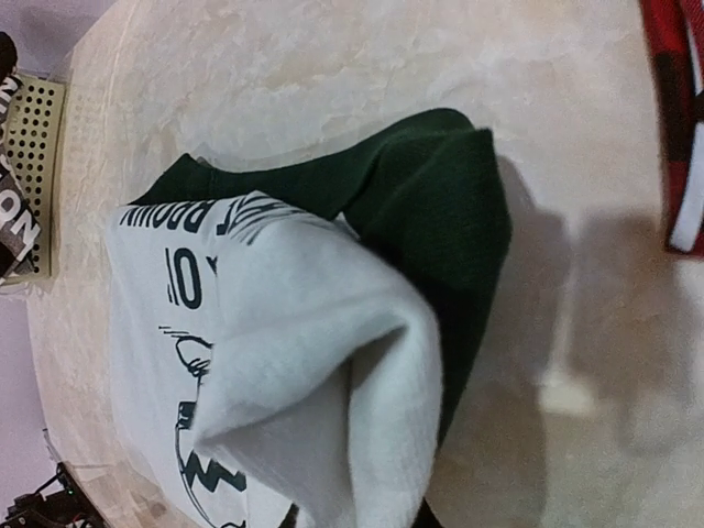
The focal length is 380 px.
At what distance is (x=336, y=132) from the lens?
0.157 metres

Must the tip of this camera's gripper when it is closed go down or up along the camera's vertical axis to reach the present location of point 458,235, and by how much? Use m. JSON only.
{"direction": "up", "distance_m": 0.060}

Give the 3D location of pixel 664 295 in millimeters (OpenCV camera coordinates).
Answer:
(105, 11, 96)

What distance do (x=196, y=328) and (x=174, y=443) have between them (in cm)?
9.2

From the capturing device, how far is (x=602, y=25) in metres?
0.098

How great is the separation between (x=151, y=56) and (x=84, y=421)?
43.6cm

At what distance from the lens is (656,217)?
97 mm

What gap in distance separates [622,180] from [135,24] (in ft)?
1.282

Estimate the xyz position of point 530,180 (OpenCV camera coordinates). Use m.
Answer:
(0.062, -0.028, 0.119)

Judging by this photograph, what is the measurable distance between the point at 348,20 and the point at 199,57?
0.115 m

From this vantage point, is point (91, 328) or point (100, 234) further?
point (91, 328)

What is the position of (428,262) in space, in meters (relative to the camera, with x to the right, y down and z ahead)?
(0.021, 0.000, 0.107)

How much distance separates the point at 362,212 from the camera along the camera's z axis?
13.2cm

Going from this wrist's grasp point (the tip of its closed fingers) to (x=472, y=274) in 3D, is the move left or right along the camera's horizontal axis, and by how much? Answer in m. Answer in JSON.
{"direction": "right", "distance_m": 0.033}

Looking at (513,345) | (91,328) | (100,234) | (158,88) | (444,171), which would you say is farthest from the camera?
(91,328)

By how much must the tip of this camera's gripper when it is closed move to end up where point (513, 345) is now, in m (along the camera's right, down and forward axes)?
(0.056, -0.023, 0.031)

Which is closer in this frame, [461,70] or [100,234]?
[461,70]

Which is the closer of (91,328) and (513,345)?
(513,345)

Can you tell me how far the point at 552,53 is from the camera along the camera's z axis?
0.360ft

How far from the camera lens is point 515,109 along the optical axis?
0.119 meters

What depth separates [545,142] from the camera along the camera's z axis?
0.115m

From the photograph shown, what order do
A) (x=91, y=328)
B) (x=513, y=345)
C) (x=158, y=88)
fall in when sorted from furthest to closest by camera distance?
(x=91, y=328) → (x=158, y=88) → (x=513, y=345)

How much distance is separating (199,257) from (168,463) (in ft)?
0.497

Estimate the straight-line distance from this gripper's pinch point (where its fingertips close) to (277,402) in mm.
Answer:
29

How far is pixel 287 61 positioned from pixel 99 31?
354 millimetres

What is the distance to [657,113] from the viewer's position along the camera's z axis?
93mm

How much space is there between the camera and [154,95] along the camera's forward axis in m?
0.237
